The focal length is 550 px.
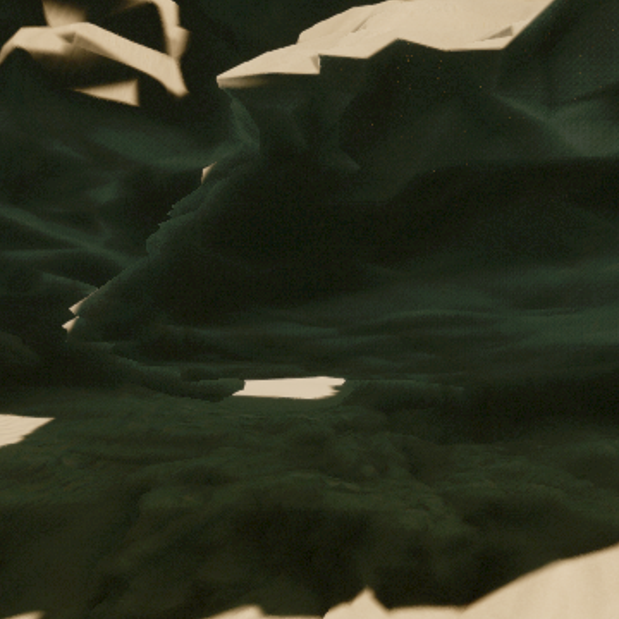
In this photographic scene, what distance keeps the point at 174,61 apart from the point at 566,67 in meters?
7.81

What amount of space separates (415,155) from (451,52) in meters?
1.18

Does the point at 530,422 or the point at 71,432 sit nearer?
the point at 71,432

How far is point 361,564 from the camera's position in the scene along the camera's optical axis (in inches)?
273

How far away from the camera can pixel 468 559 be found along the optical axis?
691 cm

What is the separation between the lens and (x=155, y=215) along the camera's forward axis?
1297 cm

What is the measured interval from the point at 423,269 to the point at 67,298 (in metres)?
15.9

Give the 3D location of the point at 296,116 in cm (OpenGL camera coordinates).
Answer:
(-11, 201, -560)

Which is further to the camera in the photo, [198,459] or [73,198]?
[73,198]

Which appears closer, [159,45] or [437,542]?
[437,542]

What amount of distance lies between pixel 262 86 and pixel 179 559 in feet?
19.1

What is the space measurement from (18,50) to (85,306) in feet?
17.2

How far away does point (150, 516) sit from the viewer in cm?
814

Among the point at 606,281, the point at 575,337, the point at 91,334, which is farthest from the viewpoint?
the point at 575,337

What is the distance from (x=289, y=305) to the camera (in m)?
6.49

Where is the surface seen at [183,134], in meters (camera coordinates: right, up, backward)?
(-2.40, 3.45, -10.93)

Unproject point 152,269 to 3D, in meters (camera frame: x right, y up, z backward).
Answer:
(-1.80, 0.51, -6.77)

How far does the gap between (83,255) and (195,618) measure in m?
12.8

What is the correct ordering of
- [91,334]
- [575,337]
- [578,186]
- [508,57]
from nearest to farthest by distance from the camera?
1. [508,57]
2. [578,186]
3. [91,334]
4. [575,337]

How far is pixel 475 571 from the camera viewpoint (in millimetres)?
6800

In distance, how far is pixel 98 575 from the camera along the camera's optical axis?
23.7ft

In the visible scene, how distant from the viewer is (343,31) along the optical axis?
689 cm

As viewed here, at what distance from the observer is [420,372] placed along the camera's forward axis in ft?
38.2
